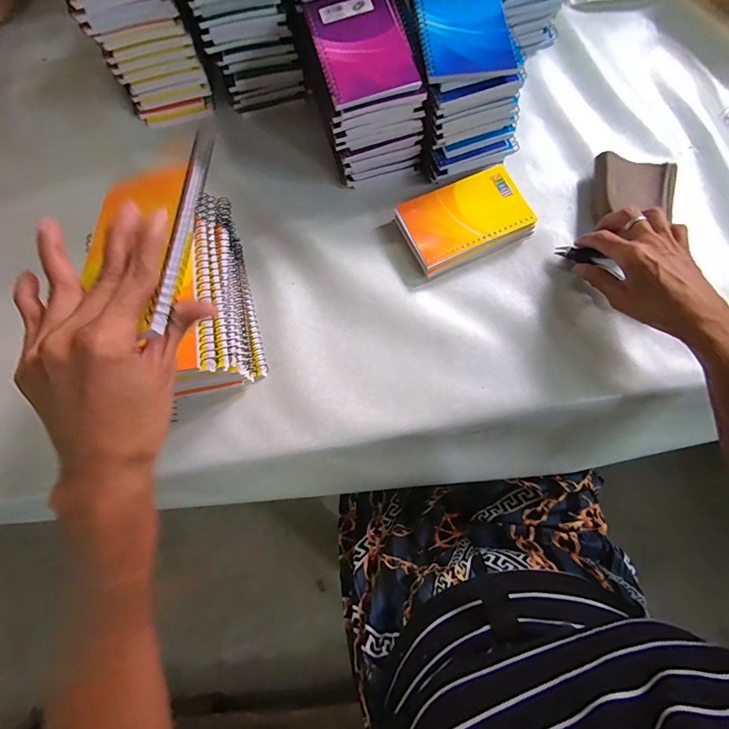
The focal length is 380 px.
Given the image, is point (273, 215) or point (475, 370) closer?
point (475, 370)

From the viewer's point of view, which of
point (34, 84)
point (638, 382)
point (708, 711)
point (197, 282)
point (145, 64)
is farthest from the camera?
point (34, 84)

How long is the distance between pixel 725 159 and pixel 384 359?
1.532 ft

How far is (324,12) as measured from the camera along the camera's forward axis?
1.202 ft

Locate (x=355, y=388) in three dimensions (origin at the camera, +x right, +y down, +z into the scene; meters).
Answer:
(-0.009, 0.025, 0.387)

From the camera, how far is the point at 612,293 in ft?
1.170

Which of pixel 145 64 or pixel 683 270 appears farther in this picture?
pixel 145 64

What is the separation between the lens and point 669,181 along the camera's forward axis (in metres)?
0.408

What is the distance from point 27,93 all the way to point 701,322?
0.810 meters

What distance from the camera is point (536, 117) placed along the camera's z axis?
460mm

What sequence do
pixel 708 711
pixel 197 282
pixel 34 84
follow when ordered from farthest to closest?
pixel 34 84, pixel 197 282, pixel 708 711

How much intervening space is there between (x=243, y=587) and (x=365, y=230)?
3.902 feet

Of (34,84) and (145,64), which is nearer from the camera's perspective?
(145,64)

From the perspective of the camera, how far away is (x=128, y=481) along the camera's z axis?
21.0 centimetres

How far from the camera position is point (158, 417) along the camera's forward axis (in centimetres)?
21.6

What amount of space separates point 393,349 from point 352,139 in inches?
8.52

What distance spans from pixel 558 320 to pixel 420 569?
1.071ft

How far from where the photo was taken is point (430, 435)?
1.256 feet

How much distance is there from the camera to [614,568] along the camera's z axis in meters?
0.423

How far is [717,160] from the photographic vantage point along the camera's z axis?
1.419 feet

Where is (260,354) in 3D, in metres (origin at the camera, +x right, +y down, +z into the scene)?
(-0.108, -0.010, 0.396)

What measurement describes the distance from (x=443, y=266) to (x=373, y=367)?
0.427 ft

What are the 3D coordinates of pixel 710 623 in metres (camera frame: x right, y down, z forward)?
(1.047, 0.781, 1.137)
